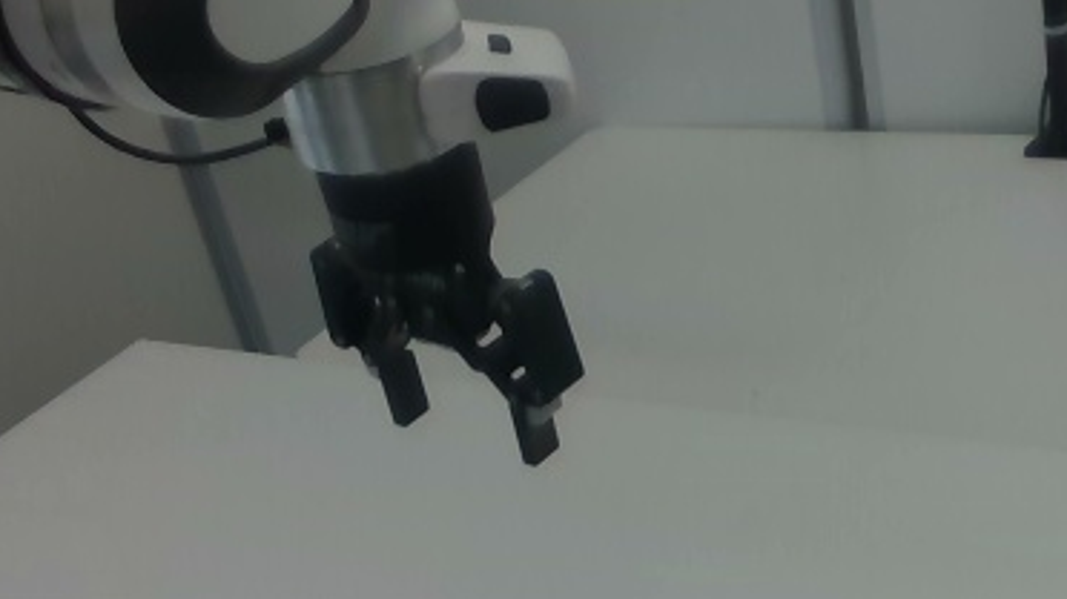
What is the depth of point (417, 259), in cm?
80.2
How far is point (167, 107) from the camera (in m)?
0.675
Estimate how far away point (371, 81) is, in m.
0.746
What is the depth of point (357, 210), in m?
0.791
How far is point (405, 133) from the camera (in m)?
0.763
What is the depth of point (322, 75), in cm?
74.4
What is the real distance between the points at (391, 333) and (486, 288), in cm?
7.6
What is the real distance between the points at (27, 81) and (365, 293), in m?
0.220
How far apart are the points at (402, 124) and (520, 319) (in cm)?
10.3
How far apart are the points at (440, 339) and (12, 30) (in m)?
0.245
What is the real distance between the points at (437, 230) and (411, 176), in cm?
2.7
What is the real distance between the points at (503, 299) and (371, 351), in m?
0.119
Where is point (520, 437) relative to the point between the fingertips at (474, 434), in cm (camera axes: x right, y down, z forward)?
2.8, 0.3, -4.3
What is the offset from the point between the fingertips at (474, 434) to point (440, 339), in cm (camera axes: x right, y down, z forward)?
-1.0, -4.5, -4.9
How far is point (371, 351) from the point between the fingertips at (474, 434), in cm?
6.7
